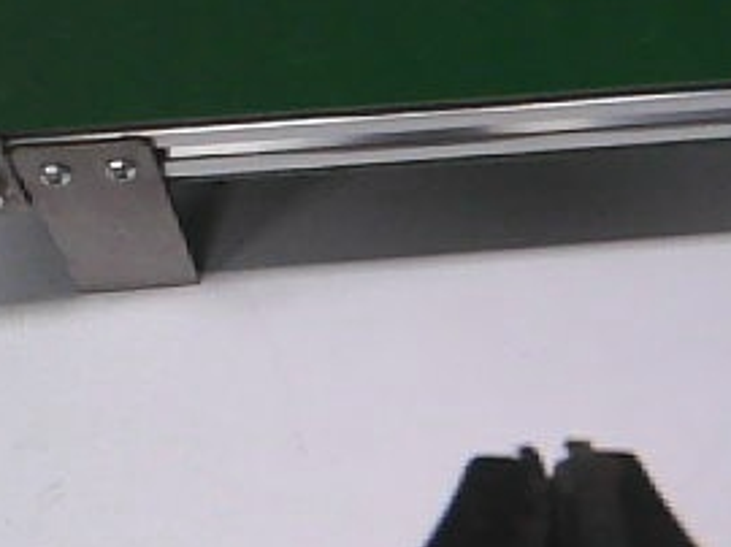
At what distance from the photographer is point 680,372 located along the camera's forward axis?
1.198 feet

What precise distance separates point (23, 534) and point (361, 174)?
138 millimetres

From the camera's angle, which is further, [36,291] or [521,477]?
[36,291]

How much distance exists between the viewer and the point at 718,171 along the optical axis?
0.398 meters

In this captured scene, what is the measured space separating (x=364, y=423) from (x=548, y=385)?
5.2cm

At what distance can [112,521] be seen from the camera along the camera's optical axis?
14.11 inches

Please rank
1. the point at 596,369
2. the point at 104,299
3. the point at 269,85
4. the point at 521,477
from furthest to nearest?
the point at 104,299 → the point at 596,369 → the point at 269,85 → the point at 521,477

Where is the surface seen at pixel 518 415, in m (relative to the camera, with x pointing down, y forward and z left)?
(0.039, 0.363, -0.042)

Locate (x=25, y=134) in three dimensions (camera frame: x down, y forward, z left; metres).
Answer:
(-0.034, 0.337, 0.081)

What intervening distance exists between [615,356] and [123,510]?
0.138 metres

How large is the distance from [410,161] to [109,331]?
0.103 meters

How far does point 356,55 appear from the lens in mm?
342

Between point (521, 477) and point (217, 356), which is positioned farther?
point (217, 356)

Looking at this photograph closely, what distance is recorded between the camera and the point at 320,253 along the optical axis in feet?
1.296

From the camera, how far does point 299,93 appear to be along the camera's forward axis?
338 mm

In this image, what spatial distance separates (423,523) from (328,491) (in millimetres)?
27

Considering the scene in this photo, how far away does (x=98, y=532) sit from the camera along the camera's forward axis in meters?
0.357

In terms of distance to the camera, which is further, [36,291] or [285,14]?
[36,291]

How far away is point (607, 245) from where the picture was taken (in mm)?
388

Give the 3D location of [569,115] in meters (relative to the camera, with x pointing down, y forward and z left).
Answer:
(-0.040, 0.331, -0.051)

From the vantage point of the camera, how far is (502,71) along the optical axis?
33.6 centimetres

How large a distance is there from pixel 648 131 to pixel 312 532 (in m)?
0.136

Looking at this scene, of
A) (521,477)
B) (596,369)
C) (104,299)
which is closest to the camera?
(521,477)
